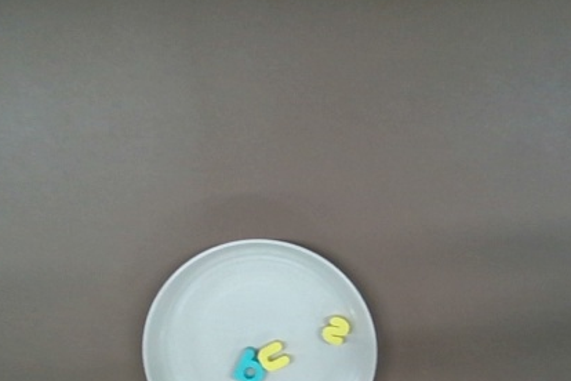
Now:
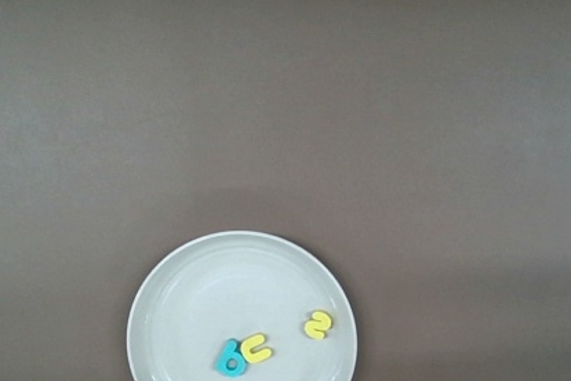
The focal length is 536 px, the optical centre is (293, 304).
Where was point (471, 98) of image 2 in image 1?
[487, 93]
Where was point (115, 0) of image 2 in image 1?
[115, 4]
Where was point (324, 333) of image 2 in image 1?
[343, 338]
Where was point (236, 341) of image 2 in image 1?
[253, 349]
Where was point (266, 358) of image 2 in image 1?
[285, 365]
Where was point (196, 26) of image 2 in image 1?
[201, 28]
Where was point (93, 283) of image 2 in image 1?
[105, 296]
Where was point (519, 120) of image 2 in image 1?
[538, 114]
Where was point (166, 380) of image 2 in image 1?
out of view
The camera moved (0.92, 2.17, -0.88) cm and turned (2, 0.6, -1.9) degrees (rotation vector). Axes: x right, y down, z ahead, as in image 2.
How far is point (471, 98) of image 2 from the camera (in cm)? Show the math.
Match in image 1: (487, 93)
Lens distortion: small
Without the rotation = (487, 93) rotated by (-2, -0.6, 1.9) degrees = (485, 121)
Parallax in y = 121 - 98 = 23 px
Pixels from centre = 121 - 304 = -183 px
Depth = (focal length * move down - pixels from centre * move ahead) / parallax = (536 * 2.17 - (-183) * (-0.88)) / 23 = (1163.12 - 161.04) / 23 = 1002.08 / 23 = 43.6 cm
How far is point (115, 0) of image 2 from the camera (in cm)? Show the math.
Match in image 1: (115, 4)
Lens distortion: small
Without the rotation = (115, 4) rotated by (-2, -0.6, 1.9) degrees = (122, 21)
Parallax in y = 21 - 0 = 21 px
Pixels from centre = 21 - 304 = -283 px
Depth = (focal length * move down - pixels from centre * move ahead) / parallax = (536 * 2.17 - (-283) * (-0.88)) / 21 = (1163.12 - 249.04) / 21 = 914.08 / 21 = 43.5 cm
